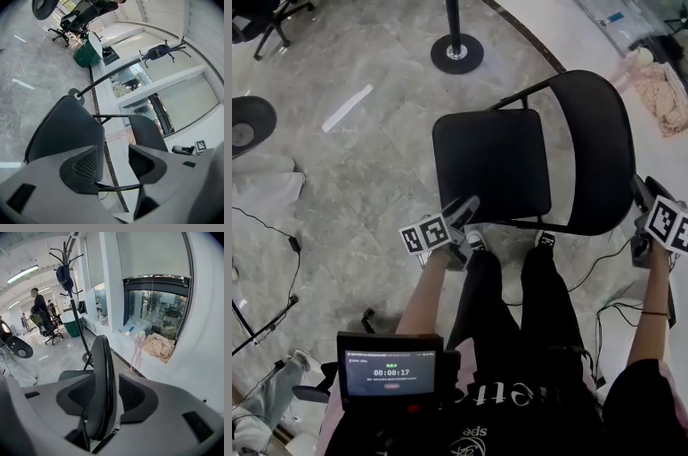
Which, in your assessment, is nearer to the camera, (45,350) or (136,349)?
(136,349)

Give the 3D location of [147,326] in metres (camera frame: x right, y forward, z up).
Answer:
(0.496, 0.852, 0.242)

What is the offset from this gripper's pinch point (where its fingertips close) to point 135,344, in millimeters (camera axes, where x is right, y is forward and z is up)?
(278, 617, 43)

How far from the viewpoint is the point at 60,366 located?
102.3 centimetres

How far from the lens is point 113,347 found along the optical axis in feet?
3.862

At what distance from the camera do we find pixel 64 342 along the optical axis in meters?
1.637

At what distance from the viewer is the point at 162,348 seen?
533 mm

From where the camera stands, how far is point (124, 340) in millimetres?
901

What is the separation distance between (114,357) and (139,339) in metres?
0.649

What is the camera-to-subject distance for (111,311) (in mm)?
811

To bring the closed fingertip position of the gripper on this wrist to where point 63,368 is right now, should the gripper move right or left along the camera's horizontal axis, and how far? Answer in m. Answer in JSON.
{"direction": "left", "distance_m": 0.868}

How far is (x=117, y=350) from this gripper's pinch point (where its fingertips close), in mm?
1020

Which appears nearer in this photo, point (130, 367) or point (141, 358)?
point (141, 358)

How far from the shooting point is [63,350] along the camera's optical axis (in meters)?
1.366

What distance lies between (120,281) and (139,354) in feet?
3.089

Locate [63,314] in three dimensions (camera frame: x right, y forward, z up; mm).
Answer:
(-1742, 1898, 1054)

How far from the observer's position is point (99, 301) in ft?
5.388

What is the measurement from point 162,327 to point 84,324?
2.341 metres

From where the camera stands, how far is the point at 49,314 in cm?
129.5

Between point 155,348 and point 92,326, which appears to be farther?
point 92,326

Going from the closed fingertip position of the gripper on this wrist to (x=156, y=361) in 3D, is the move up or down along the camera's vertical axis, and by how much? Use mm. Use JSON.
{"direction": "down", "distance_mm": 127}

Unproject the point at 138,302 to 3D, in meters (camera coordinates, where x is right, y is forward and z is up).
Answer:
(0.383, 0.833, 0.588)

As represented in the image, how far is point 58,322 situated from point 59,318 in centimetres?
48.7

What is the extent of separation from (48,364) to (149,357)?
181.7cm

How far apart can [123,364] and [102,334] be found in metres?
0.709

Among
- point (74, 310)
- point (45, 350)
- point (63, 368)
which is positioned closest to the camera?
point (74, 310)

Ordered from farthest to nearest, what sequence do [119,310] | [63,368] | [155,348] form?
[63,368], [119,310], [155,348]
